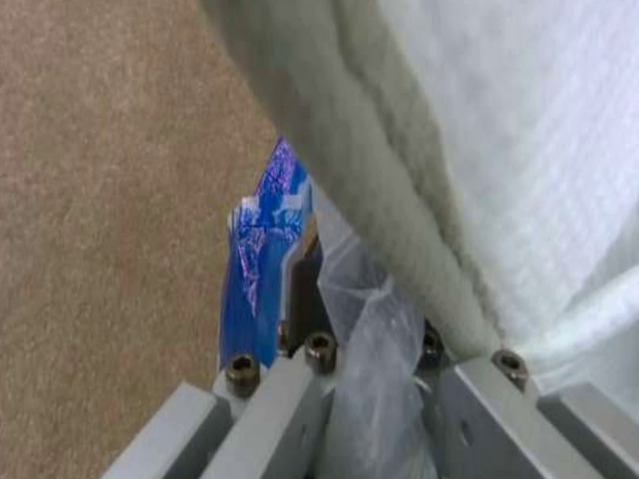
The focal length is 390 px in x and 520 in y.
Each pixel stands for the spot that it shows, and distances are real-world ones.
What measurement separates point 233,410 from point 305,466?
0.063 feet

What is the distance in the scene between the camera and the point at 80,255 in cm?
33.7

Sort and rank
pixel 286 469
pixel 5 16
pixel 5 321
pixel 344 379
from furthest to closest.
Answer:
pixel 5 16
pixel 5 321
pixel 344 379
pixel 286 469

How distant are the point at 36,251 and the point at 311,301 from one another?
0.325m

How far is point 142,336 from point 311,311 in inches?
10.56

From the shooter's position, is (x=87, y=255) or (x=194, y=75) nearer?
(x=87, y=255)

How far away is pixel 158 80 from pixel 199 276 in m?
0.169

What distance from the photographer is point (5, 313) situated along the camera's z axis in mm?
309

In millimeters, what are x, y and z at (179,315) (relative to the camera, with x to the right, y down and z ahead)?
(-128, 52, 345)

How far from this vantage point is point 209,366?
0.340m

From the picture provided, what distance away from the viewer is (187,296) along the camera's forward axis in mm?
351

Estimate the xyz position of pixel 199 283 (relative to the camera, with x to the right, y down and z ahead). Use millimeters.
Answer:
(-113, 31, 357)

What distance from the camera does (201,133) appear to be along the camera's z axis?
40.0 cm

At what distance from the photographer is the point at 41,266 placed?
326mm

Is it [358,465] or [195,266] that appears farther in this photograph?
[195,266]

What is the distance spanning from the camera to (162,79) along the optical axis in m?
0.406

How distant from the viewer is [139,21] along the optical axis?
1.370 feet

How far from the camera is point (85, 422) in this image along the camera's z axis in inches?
11.93

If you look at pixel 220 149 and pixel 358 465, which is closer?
pixel 358 465

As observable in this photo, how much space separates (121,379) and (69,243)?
0.105 m

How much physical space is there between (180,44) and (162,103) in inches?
2.42

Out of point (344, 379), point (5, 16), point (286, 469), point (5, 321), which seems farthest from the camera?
point (5, 16)

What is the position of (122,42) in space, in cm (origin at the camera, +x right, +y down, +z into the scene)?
(-21.1, -15.8, 40.5)
